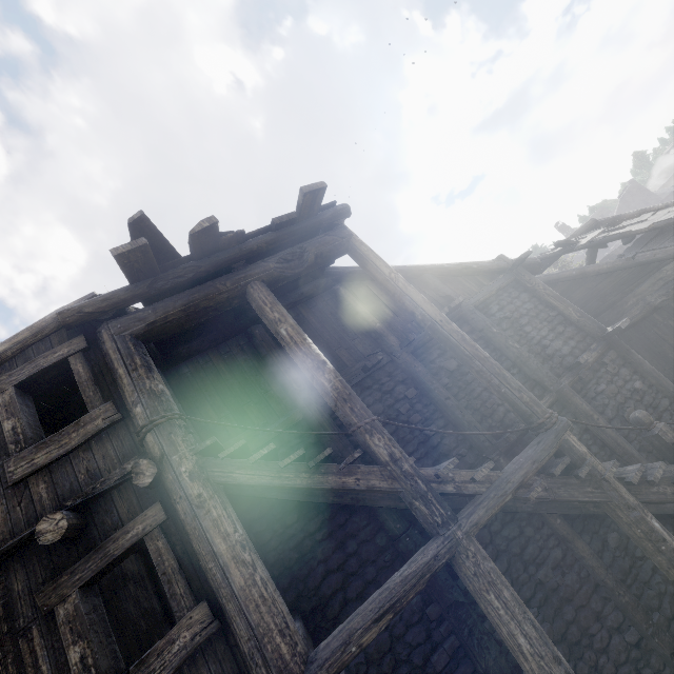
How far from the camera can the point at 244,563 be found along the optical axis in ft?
12.4

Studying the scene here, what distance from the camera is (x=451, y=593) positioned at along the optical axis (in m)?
5.58

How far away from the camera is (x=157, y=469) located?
13.6 ft

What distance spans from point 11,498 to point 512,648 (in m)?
6.08

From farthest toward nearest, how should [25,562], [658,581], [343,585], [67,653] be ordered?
[658,581], [343,585], [25,562], [67,653]

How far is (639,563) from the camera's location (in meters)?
6.23

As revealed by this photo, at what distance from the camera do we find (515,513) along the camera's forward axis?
21.2 ft

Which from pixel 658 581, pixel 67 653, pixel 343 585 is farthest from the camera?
pixel 658 581

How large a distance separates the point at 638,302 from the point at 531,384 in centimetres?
599

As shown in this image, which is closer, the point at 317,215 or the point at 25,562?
the point at 25,562

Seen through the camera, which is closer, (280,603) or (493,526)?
(280,603)

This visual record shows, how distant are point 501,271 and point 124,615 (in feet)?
37.4

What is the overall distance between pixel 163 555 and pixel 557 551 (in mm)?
6654

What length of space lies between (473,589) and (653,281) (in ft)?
35.9

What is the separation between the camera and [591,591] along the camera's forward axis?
5957 mm

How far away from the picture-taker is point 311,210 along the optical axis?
6281mm

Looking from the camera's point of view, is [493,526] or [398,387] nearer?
[493,526]

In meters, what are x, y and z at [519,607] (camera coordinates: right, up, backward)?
(2.09, -3.09, -3.85)

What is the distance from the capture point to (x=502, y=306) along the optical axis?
9.14 m

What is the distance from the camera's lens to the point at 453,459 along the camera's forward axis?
4.59m

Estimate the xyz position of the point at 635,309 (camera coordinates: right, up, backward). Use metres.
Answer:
(9.48, 0.89, -10.70)

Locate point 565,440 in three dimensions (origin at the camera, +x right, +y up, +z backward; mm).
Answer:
(3370, -1533, -4980)

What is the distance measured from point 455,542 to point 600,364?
22.9 feet
